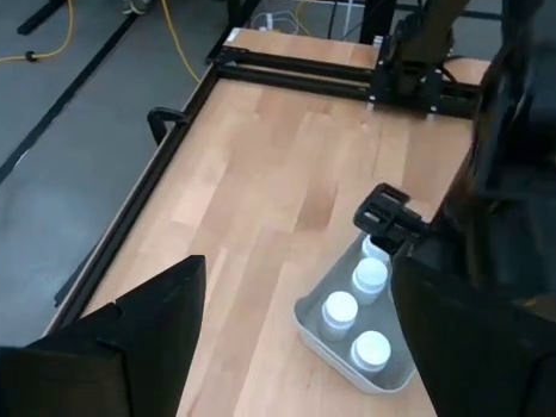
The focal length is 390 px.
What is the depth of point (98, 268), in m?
0.560
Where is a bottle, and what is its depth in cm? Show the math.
Pixel: (340, 305)
Edges: (322, 313), (354, 318)
Apparent span = √((354 - 322)² + (318 - 313)²) = 32 px
True span ≈ 3.6 cm
Depth = focal length · true span / apparent span = 390 · 3.6 / 32 = 43.9 cm
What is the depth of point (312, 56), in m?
0.829
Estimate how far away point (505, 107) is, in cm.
21.1
